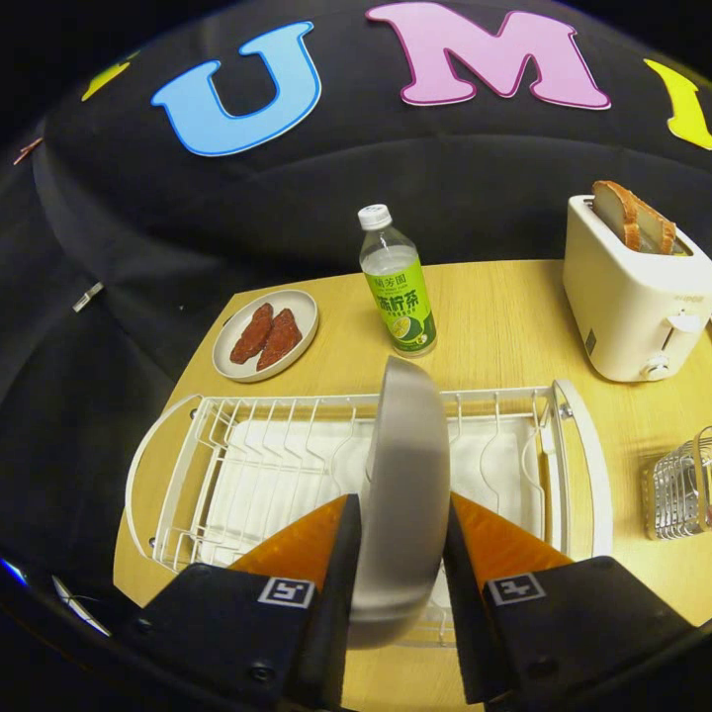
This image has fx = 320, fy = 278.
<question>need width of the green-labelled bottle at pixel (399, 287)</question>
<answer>Looks like 5.5 centimetres.</answer>
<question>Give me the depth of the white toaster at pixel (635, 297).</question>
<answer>Somewhere near 21.6 centimetres.</answer>
